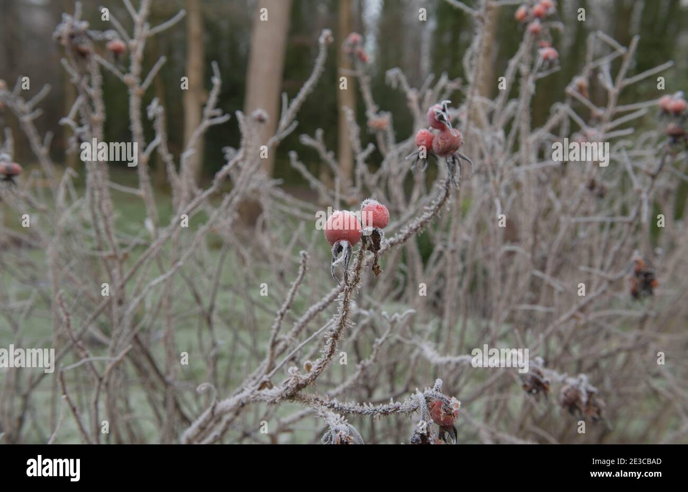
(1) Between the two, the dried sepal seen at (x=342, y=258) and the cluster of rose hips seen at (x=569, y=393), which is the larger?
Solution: the cluster of rose hips
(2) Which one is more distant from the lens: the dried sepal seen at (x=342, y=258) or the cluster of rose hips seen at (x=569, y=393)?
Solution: the cluster of rose hips
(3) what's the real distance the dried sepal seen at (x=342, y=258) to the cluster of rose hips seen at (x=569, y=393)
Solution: 36 cm
